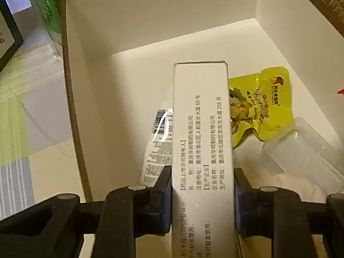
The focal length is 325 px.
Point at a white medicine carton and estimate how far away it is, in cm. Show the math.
Position in the image: (200, 134)
Edge pixels: (171, 164), (232, 160)
Apparent size = sqrt((232 - 171)^2 + (164 - 160)^2) = 61 px
Physical size ≈ 2.5 cm
Depth = focal length * physical size / apparent size = 325 * 2.5 / 61 = 13.3 cm
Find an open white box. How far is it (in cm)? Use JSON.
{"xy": [165, 12], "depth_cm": 38.7}
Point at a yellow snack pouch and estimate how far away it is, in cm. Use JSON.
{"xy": [258, 103], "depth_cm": 34.6}
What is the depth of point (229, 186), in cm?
12.7
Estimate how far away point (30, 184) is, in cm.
30.2
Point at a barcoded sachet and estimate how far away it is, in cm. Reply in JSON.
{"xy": [159, 142], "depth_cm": 31.9}
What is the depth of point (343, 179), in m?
0.306
